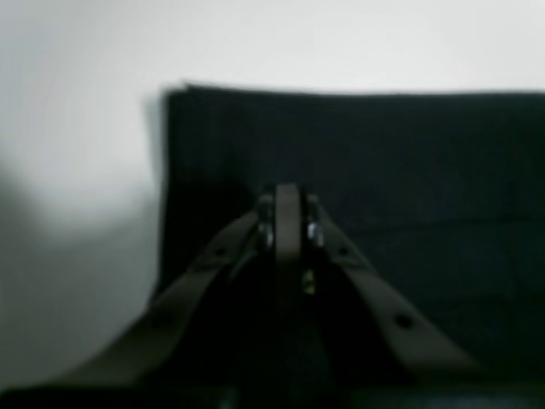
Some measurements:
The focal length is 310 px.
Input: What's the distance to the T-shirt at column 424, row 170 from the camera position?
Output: Approximately 16.7 centimetres
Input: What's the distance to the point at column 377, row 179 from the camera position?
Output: Approximately 16.8 centimetres
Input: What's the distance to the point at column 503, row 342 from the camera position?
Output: Approximately 14.5 centimetres
